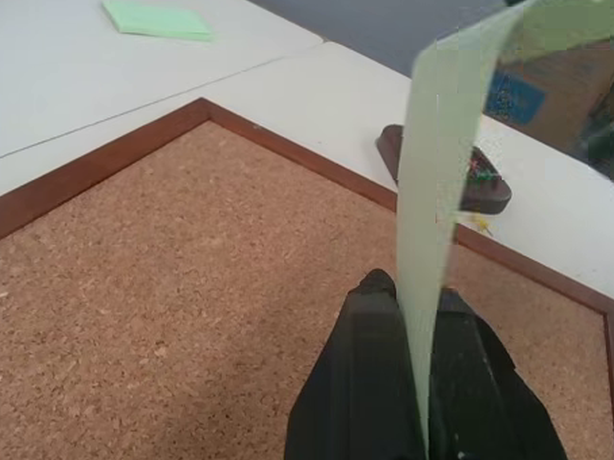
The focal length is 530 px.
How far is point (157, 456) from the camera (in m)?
0.156
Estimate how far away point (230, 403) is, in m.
0.178
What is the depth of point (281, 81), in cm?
43.8
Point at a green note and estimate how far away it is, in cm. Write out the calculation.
Pixel: (131, 18)
Edges: (110, 15), (207, 25)
Size in pixels = √((207 - 110)² + (25 - 15)²) = 98 px
True size ≈ 8.2 cm
Depth = focal length · true size / size in pixels = 530 · 8.2 / 98 = 44.3 cm
